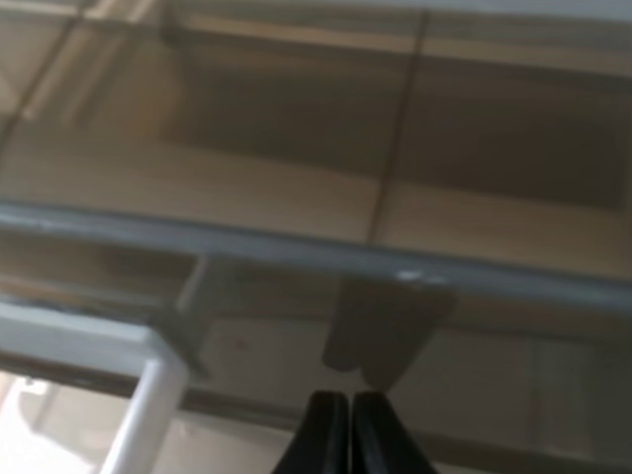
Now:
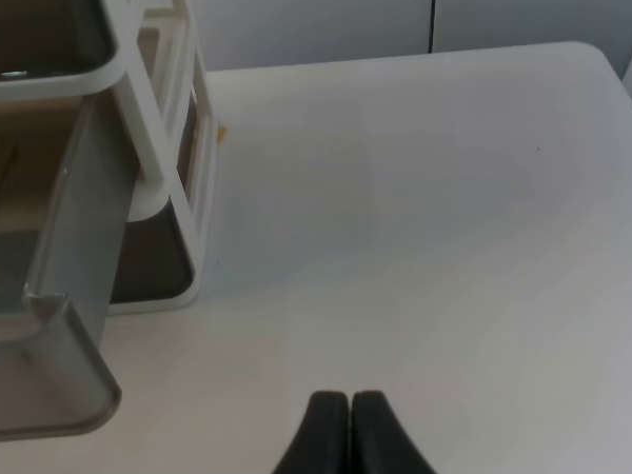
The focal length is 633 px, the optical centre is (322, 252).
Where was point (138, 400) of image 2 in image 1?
out of view
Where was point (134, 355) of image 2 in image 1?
out of view
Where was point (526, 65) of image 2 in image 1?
out of view
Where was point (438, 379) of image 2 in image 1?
out of view
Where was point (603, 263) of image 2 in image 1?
out of view
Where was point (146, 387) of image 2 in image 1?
out of view
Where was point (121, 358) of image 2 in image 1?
out of view
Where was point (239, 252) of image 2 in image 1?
out of view
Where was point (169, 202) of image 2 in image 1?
out of view
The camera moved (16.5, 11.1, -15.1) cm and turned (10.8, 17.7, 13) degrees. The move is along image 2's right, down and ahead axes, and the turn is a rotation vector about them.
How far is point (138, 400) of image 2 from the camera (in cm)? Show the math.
Same point in image 1: out of view, so can't triangulate
Depth ≈ 41.8 cm
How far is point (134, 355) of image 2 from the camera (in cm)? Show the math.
Same point in image 1: out of view, so can't triangulate
Depth ≈ 44.2 cm
